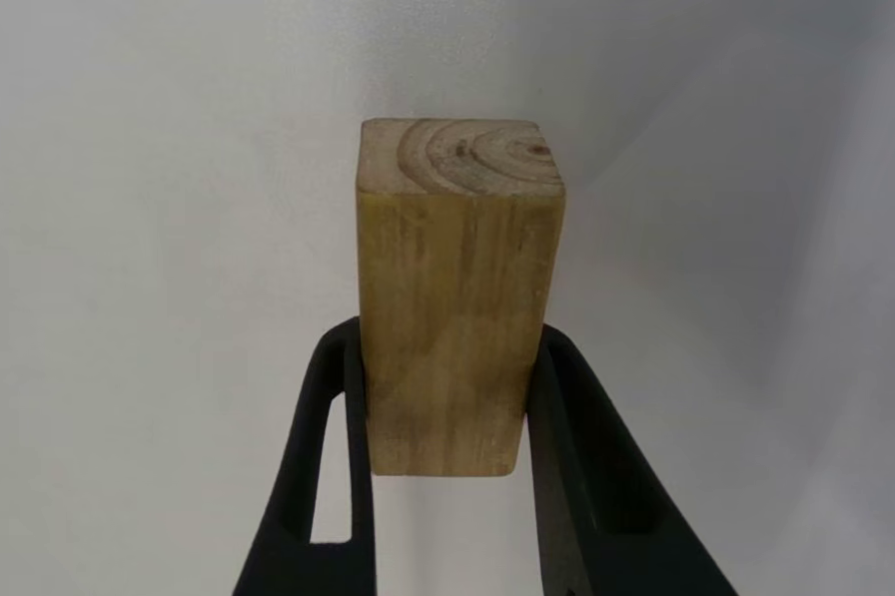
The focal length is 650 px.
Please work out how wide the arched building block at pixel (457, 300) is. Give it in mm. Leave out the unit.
29
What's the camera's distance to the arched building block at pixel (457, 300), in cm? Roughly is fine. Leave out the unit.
10
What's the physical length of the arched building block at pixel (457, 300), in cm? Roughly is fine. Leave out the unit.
6
